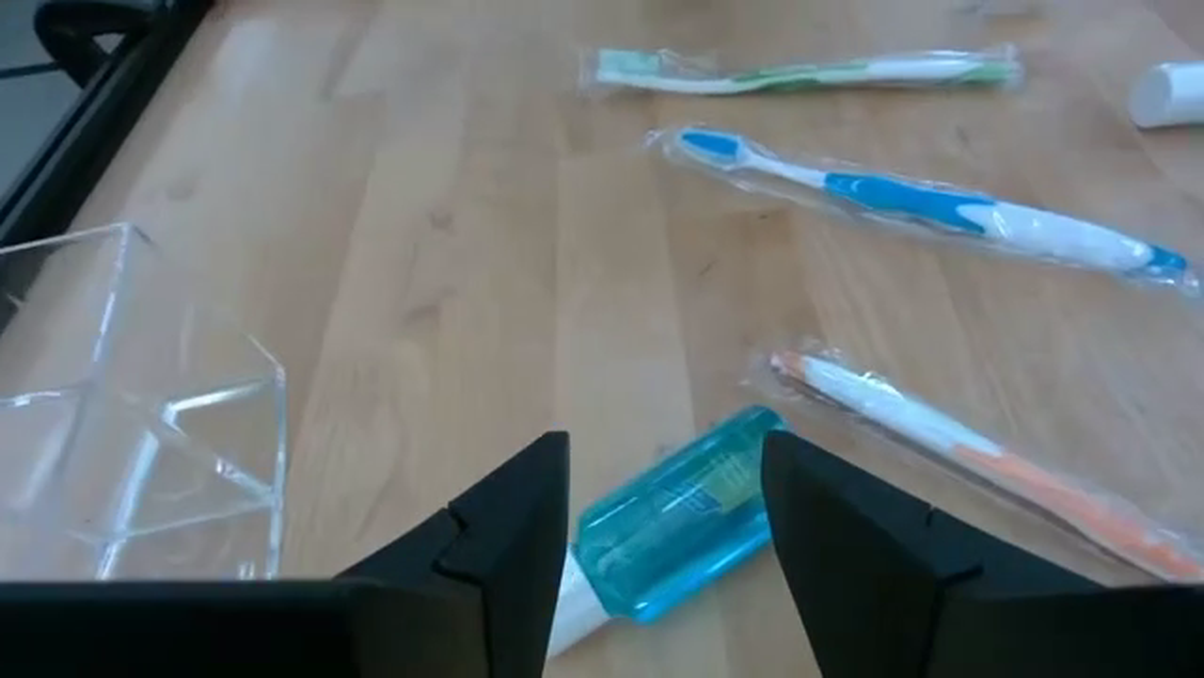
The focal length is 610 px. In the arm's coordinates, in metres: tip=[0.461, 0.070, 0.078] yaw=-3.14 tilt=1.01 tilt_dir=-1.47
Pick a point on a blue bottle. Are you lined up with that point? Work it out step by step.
Blue bottle: at (674, 528)
Going straight down, the gripper lands at: (681, 558)
Gap right in the image ≈ -0.001 m
Gap up in the image ≈ 0.007 m
Image right, in the arm's axes = (cos(yaw), sin(yaw)) = (cos(-3.14), sin(-3.14)) = (-1.000, -0.002)
Image up, in the arm's axes = (-sin(yaw), cos(yaw)) = (0.002, -1.000)
Move = gap right * image right + gap up * image up = -0.001 * (-1.000, -0.002) + 0.007 * (0.002, -1.000) = (0.001, -0.007) m
Goal = tip + move = (0.461, 0.070) + (0.001, -0.007) = (0.462, 0.063) m
Distance to move = sqrt(0.001^2 + (-0.007)^2) = 0.007 m
Lined up (within 0.02 m)? 0.007 < 0.02, so yes
